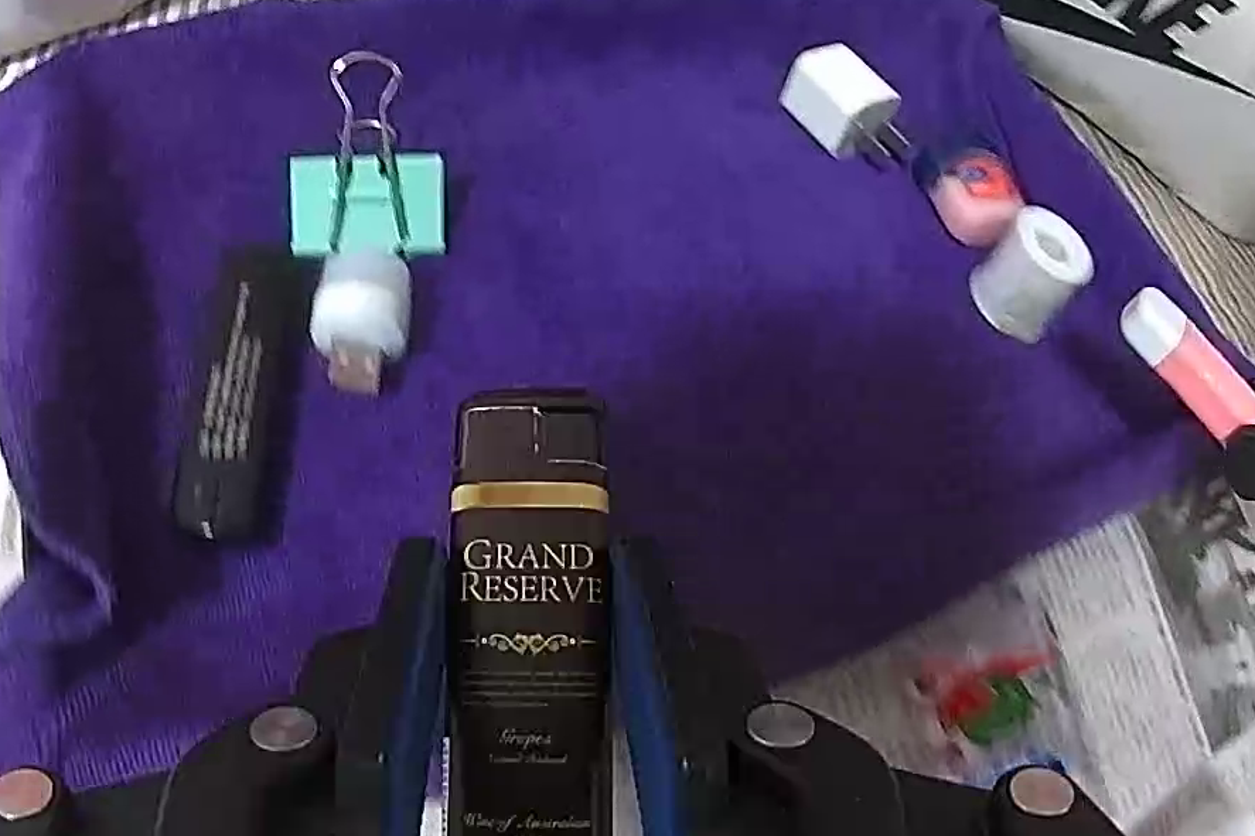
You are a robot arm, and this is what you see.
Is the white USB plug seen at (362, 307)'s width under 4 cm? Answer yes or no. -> Yes.
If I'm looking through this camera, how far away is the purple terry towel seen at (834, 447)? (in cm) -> 21.7 cm.
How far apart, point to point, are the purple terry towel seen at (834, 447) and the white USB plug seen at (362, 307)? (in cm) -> 12.5 cm.
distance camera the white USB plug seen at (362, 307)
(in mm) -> 201 mm.
